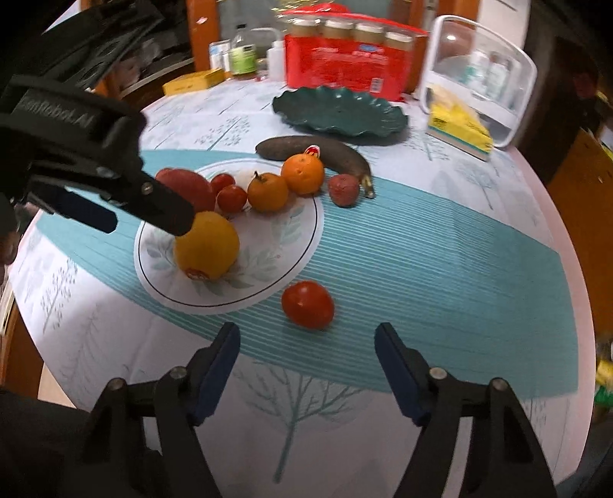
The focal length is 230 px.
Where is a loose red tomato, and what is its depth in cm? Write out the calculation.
Position in the image: (307, 304)
Edges: (281, 305), (334, 305)
Apparent size = 334 − 281 = 53 px
Actual size ≈ 3.5 cm
Distance from the camera = focal length × actual size ÷ apparent size = 230 × 3.5 ÷ 53 = 15.2 cm
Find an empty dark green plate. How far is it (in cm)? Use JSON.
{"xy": [339, 111], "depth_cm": 35.7}
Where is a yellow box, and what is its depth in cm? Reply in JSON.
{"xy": [193, 81], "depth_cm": 47.5}
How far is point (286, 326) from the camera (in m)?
0.166
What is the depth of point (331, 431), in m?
0.126
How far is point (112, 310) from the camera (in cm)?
16.2
